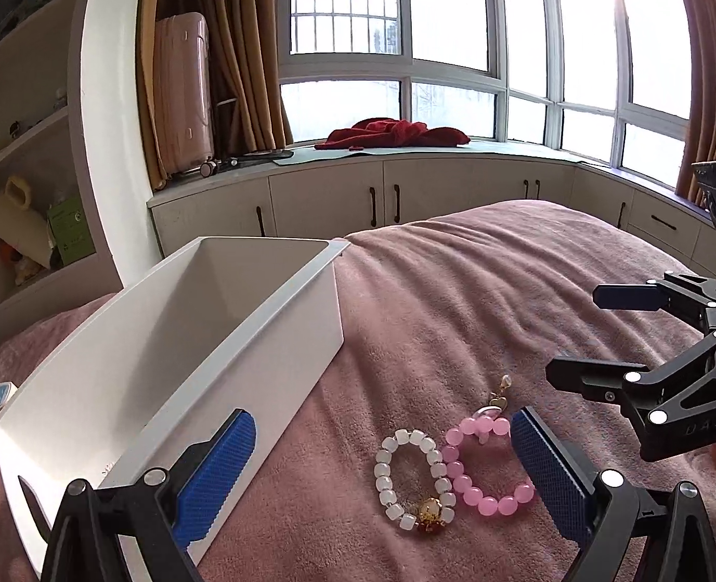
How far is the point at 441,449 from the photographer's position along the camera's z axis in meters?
0.187

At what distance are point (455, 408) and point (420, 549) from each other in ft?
0.357

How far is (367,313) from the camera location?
12.49 inches

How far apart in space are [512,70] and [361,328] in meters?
2.172

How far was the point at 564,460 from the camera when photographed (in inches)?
2.60

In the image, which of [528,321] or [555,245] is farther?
[555,245]

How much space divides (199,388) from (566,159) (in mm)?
1651

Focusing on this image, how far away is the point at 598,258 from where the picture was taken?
14.03 inches

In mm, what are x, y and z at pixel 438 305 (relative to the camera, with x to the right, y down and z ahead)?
(82, 14, 321)

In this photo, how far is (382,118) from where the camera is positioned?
4.442 feet

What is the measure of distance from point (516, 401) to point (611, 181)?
1464 millimetres

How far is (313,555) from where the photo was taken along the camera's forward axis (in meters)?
0.129

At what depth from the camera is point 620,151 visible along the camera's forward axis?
1366 millimetres

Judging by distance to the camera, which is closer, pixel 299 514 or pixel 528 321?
pixel 299 514

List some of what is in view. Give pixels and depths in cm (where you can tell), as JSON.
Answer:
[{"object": "empty white bin", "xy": [180, 359], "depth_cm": 28.5}, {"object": "pink bead bracelet", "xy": [481, 470]}, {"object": "white bead bracelet", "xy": [415, 478]}, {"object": "red cloth", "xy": [393, 132], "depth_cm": 112.1}]

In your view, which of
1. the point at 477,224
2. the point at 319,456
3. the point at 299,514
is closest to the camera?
the point at 299,514

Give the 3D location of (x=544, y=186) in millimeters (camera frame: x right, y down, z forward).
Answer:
(826, -493, 1216)

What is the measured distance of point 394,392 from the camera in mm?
232
